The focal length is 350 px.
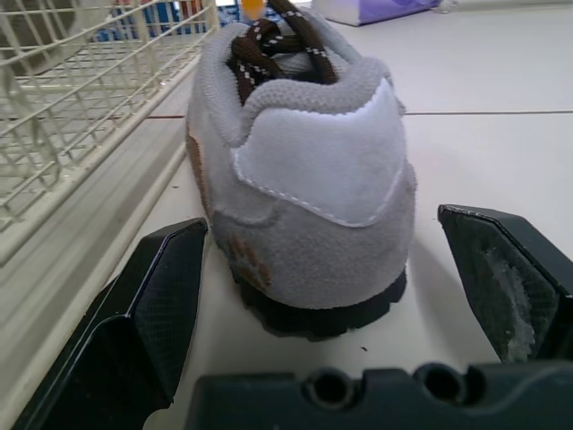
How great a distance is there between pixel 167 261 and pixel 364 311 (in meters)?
0.051

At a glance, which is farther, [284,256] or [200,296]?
[200,296]

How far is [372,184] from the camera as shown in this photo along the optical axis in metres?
0.070

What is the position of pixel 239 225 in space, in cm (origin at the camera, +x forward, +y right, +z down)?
(7.9, -1.1, 0.2)

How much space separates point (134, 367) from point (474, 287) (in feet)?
0.263

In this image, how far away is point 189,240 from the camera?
94 mm

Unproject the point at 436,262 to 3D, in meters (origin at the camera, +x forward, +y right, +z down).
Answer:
(0.105, 0.045, 0.014)

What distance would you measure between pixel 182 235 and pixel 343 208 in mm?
44

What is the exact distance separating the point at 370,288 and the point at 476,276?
2.8cm

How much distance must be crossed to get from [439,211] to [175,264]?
78mm

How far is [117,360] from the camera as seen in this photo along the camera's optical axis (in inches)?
2.40

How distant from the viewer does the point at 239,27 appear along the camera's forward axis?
10.0 centimetres

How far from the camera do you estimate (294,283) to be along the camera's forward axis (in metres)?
0.082

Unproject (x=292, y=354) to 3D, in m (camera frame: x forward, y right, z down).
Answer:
(0.089, 0.001, 0.036)

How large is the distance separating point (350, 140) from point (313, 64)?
3.8cm

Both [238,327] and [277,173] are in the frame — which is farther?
[238,327]

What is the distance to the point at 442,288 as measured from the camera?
0.319ft

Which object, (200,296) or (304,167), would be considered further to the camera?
(200,296)

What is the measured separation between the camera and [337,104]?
0.066 meters

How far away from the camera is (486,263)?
0.081 metres

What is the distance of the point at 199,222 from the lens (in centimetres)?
10.3
